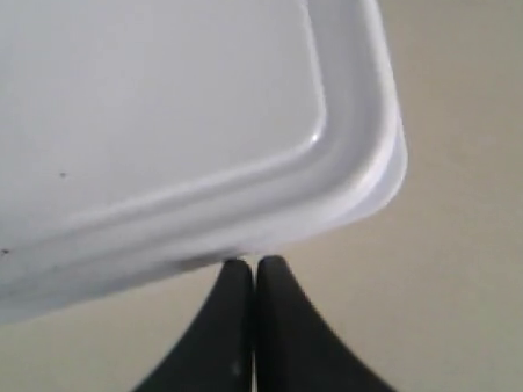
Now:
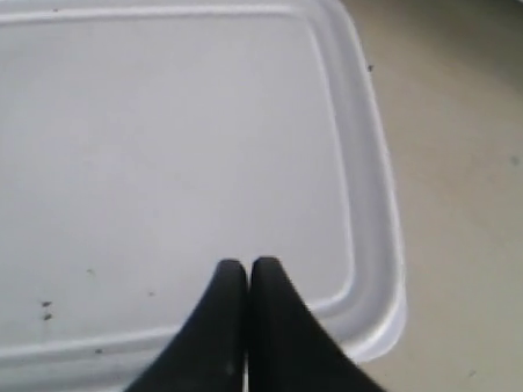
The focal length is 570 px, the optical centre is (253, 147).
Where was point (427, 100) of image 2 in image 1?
out of view
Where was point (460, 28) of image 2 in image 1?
out of view
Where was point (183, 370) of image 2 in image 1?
on the gripper
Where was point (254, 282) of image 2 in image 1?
on the gripper
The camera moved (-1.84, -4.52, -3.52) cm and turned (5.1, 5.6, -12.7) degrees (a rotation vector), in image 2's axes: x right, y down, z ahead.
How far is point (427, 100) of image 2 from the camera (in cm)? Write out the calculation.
In image 1: out of view, so can't triangulate
Depth by eye ~ 27.2 cm
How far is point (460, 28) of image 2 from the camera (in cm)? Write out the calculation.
In image 1: out of view, so can't triangulate
Depth by eye ~ 29.1 cm
